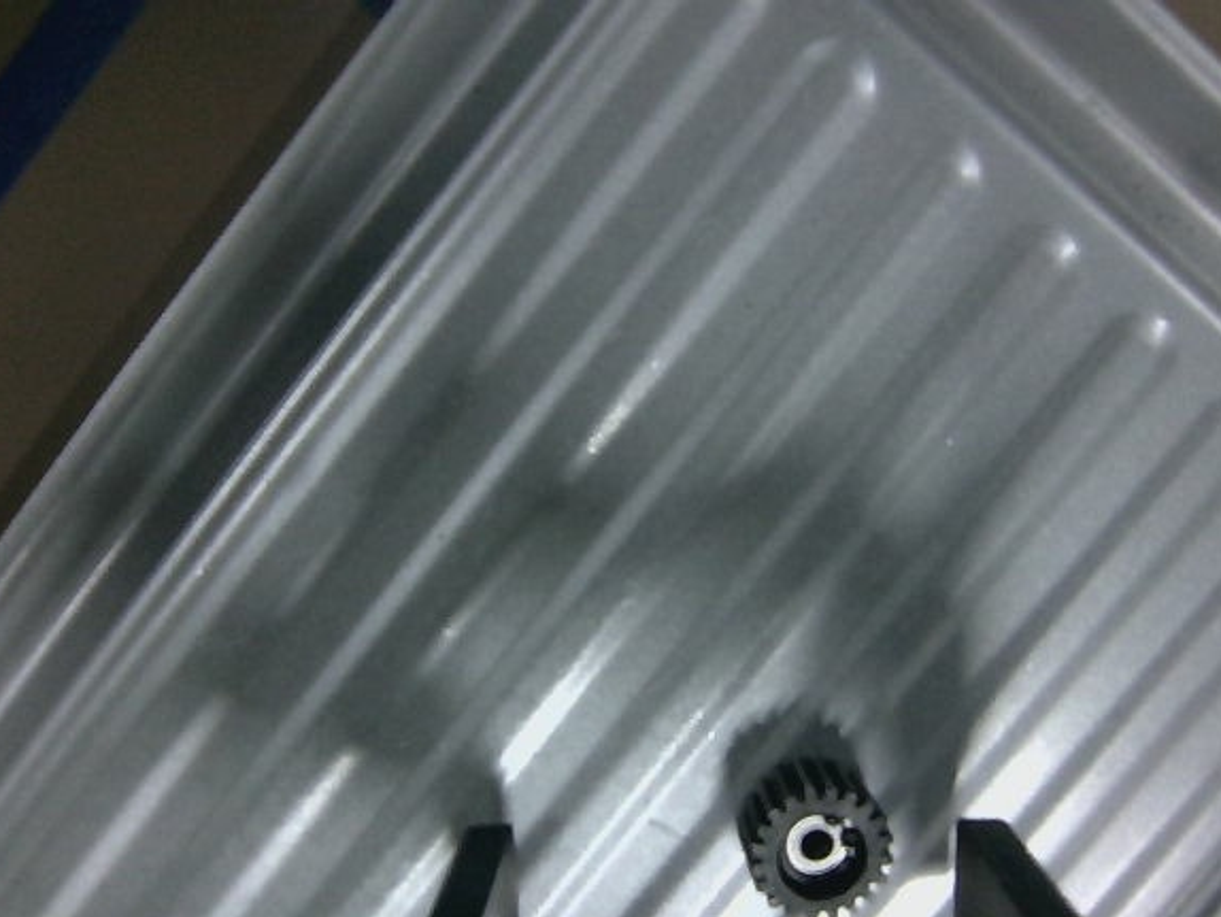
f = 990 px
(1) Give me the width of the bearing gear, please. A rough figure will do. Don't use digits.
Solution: two centimetres
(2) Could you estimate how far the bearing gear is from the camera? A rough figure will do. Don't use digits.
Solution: fifteen centimetres
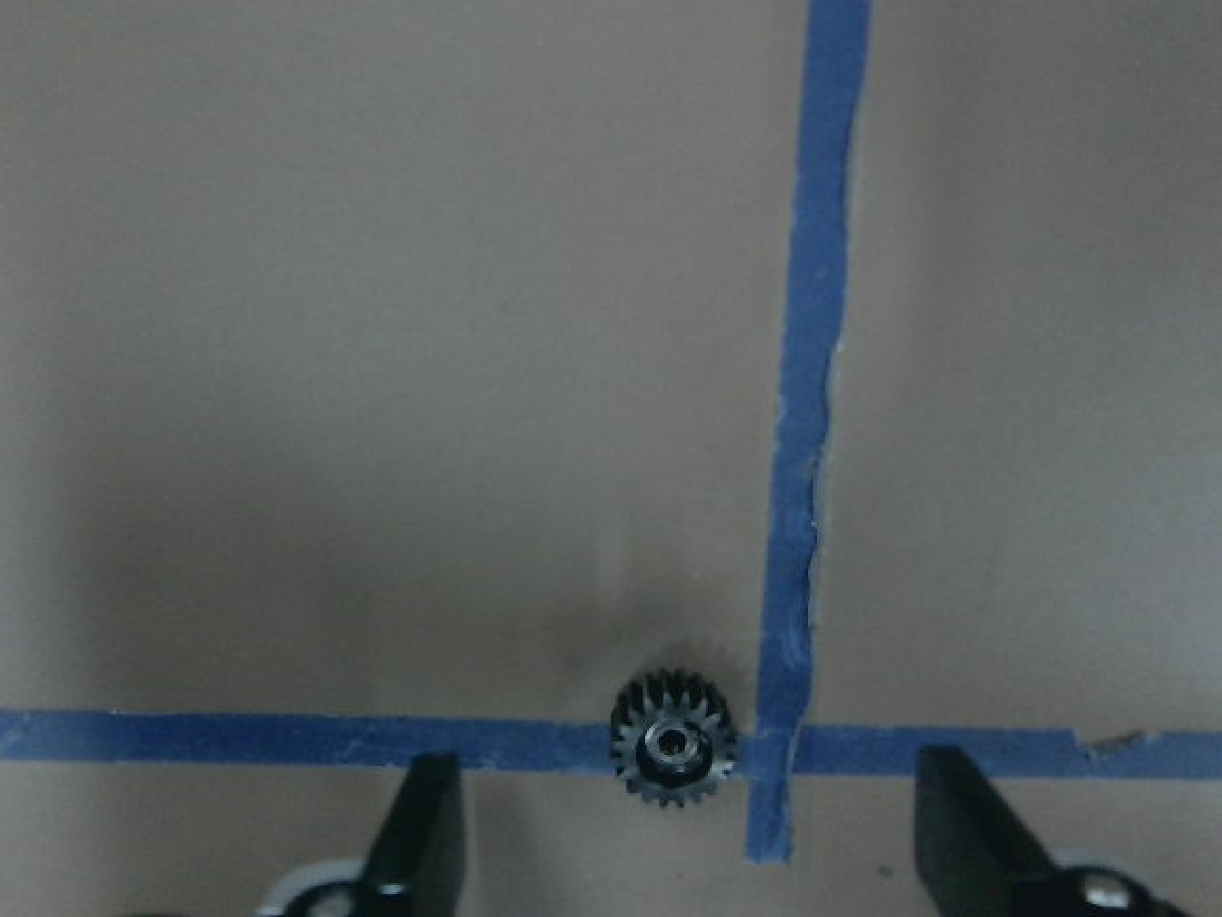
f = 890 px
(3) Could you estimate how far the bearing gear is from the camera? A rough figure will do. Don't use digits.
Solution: sixteen centimetres
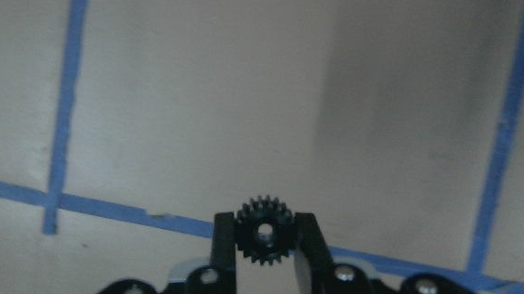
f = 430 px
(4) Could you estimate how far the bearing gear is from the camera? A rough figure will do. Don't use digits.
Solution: fifteen centimetres
